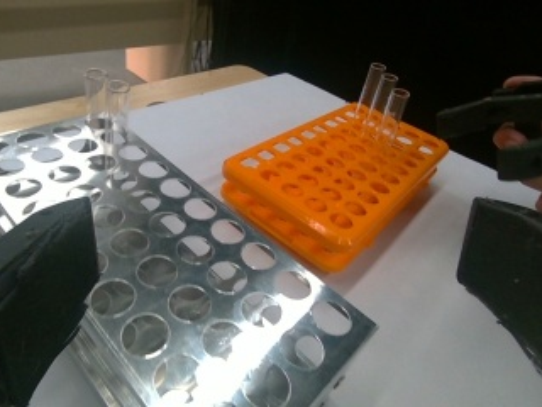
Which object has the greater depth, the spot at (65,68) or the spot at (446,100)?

spot at (65,68)

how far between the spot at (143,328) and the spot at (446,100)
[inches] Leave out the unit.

44.3

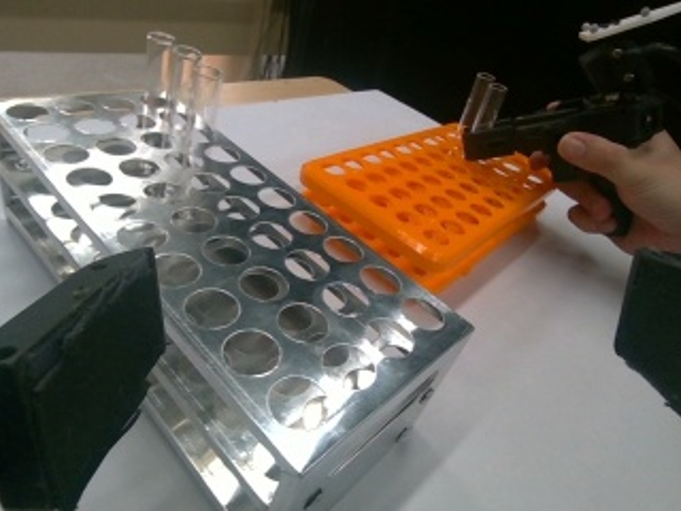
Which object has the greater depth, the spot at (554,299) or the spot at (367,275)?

spot at (554,299)

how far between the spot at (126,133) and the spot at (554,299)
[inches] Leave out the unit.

12.5

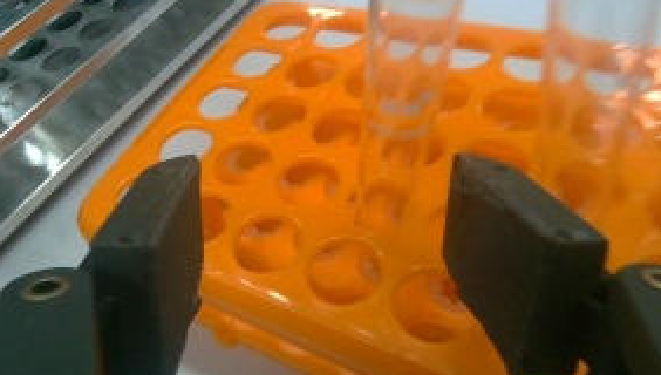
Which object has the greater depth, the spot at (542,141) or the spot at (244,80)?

spot at (244,80)

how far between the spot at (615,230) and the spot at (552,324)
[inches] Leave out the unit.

2.3

